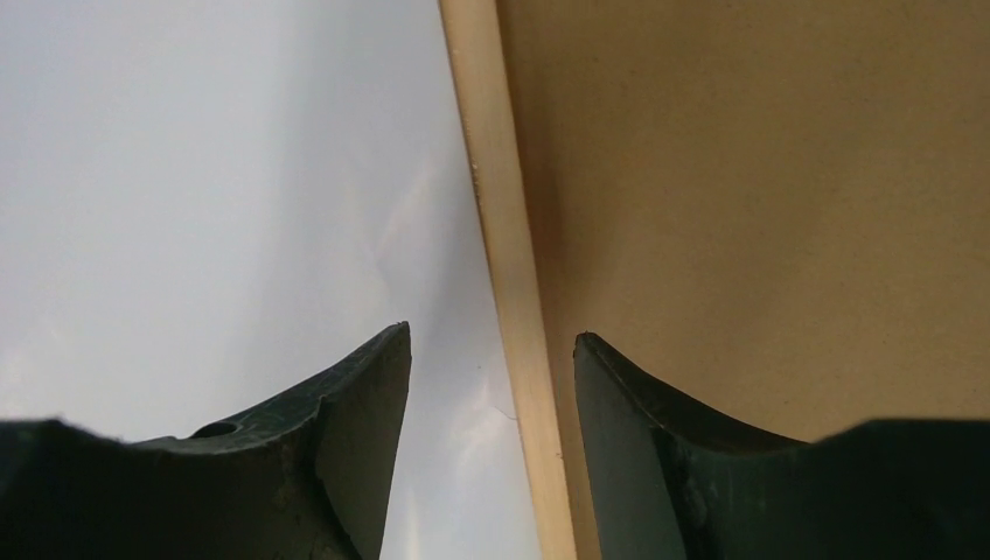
The white sheet @ (238, 216): still ahead of the fingertips after they advance 3 cm in the direction they face?
yes
Would you say the white sheet @ (238, 216) is left or right of the gripper? Use a full sentence.
From the hand's current position, the white sheet @ (238, 216) is to the left.
